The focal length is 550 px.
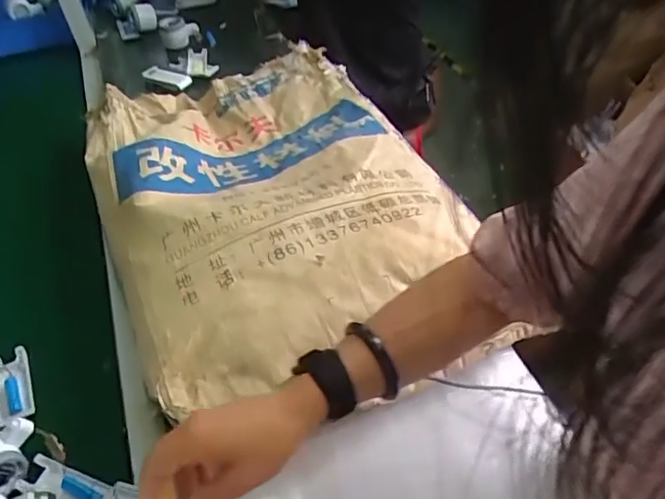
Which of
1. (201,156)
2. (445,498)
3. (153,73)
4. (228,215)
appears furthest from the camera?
(153,73)

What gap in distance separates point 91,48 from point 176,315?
881mm

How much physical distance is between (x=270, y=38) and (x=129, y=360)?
786 mm

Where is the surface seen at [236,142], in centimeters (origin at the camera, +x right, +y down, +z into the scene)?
(-16.4, -18.1, 93.8)

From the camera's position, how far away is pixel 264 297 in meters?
0.57

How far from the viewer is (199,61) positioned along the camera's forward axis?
1156mm

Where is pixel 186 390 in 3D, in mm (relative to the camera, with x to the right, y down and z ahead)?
(-143, 138, 537)

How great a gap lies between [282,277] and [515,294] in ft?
0.84

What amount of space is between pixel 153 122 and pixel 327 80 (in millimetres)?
317

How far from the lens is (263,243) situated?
24.63 inches

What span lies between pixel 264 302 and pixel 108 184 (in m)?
0.32

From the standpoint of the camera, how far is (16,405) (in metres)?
0.64

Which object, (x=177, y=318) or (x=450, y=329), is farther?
(x=177, y=318)

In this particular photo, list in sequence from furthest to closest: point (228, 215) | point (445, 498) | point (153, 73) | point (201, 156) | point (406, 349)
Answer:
point (153, 73)
point (201, 156)
point (228, 215)
point (445, 498)
point (406, 349)

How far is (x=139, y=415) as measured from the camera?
617mm

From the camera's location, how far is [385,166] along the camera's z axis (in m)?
0.76

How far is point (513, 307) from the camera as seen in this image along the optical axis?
1.383ft

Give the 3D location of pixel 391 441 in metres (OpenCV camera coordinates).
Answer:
(0.062, 0.203, 0.584)

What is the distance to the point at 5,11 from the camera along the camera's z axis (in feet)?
4.28

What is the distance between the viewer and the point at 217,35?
120.1 cm

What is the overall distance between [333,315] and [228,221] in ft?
0.60

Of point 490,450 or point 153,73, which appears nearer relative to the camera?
point 490,450

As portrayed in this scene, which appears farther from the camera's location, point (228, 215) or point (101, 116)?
point (101, 116)
